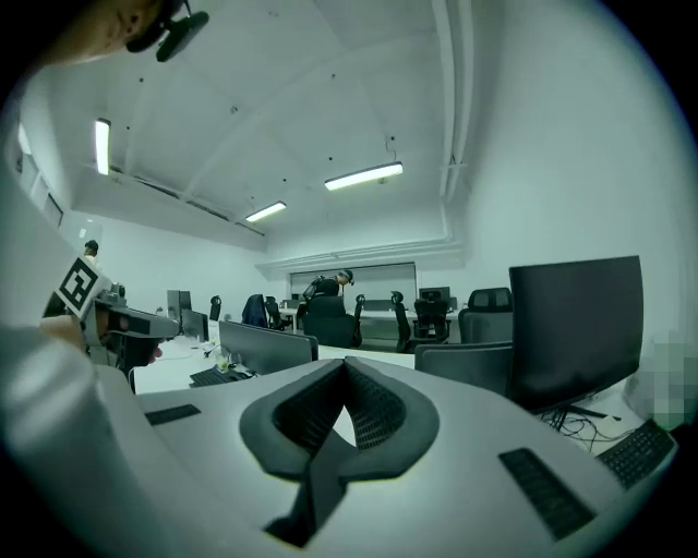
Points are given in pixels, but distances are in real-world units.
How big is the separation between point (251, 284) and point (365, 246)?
347.0cm

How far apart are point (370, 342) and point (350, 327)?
101.22 inches

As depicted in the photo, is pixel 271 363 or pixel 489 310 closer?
pixel 271 363

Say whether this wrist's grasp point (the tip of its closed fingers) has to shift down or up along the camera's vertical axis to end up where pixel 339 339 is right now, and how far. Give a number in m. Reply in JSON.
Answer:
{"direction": "down", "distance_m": 0.465}

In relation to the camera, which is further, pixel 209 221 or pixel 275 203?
pixel 209 221

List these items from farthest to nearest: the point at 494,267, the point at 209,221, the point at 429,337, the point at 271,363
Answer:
1. the point at 209,221
2. the point at 429,337
3. the point at 494,267
4. the point at 271,363

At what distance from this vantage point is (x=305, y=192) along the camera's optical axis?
10.981ft

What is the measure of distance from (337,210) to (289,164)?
1642 mm

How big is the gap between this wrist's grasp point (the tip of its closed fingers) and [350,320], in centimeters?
121.8

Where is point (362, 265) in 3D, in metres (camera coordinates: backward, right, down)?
(-3.930, 0.343, -0.256)

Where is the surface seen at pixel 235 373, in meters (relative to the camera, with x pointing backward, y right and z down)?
(-0.653, -0.563, 0.484)

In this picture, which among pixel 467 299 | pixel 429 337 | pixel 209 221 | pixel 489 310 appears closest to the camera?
pixel 489 310

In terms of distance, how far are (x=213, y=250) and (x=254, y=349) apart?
4.08 m

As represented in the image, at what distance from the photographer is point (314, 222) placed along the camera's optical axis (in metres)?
4.19

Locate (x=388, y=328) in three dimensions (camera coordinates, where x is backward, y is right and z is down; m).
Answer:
(-3.456, 0.886, 1.154)

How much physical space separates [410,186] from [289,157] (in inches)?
95.22

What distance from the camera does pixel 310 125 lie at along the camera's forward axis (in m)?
1.83

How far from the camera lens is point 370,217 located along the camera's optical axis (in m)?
3.54

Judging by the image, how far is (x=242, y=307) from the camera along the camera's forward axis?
398.8cm

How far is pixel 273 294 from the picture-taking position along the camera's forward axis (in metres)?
4.85

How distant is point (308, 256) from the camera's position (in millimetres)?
3756

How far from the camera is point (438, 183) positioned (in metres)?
2.86

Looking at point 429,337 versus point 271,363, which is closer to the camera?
point 271,363

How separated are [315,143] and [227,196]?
258.7 centimetres

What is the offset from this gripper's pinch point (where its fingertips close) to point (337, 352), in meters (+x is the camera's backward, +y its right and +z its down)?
(-1.039, -0.072, 0.512)

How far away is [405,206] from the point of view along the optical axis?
321.1 centimetres

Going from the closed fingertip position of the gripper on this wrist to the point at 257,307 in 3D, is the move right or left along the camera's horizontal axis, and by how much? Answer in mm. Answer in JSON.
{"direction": "left", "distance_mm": 1089}
